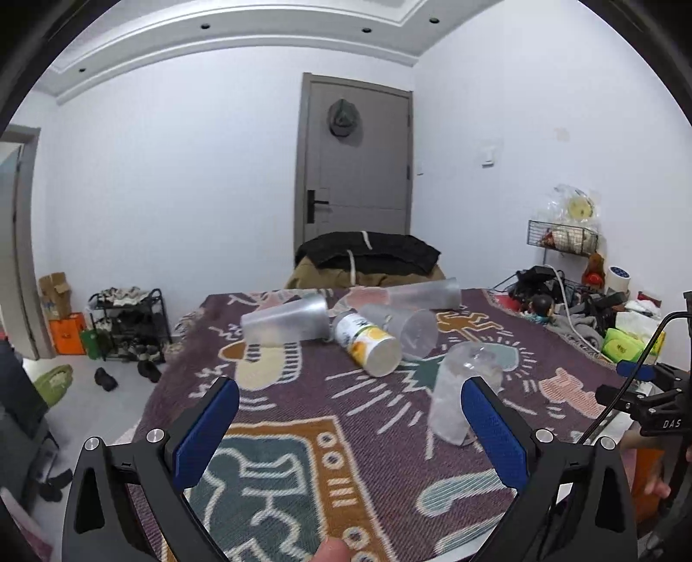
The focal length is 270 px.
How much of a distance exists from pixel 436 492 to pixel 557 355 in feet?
1.347

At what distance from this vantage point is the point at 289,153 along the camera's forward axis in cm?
160.4

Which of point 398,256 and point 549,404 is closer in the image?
point 549,404

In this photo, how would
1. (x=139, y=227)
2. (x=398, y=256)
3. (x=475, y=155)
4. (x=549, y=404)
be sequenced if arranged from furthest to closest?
1. (x=139, y=227)
2. (x=475, y=155)
3. (x=398, y=256)
4. (x=549, y=404)

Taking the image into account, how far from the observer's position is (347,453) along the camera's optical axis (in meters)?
0.239

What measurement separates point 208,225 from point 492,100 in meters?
1.914

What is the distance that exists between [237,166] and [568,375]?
1.954m

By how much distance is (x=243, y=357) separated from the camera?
0.408 metres

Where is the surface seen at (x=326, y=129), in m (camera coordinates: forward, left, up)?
(1.601, 0.153, 1.201)

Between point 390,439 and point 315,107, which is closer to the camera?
point 390,439

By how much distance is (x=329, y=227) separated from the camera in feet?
6.040

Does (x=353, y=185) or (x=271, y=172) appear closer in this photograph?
(x=271, y=172)

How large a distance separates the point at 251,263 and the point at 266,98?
1.219m

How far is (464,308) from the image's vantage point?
0.681m

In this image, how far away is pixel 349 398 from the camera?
328mm

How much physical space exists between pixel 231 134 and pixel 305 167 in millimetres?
595

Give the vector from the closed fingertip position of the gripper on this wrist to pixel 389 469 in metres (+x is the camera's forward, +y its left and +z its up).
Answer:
(0.090, -0.040, -0.130)

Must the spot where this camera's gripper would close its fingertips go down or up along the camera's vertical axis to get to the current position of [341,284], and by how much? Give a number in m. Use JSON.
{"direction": "up", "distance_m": 0.086}

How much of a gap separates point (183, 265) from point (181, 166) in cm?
70.7

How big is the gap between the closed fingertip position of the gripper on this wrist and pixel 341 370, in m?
0.272

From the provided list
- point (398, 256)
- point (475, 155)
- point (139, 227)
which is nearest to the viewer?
point (398, 256)

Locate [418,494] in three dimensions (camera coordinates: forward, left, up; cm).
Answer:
(18.9, -6.4, -17.7)

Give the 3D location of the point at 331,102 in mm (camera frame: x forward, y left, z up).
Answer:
(1532, 125, 1427)

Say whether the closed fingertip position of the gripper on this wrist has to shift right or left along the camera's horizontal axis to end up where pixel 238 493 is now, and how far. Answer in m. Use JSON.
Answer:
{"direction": "left", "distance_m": 0.097}

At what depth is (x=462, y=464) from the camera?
0.218 metres

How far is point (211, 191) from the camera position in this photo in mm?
1533

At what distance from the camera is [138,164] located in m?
1.273
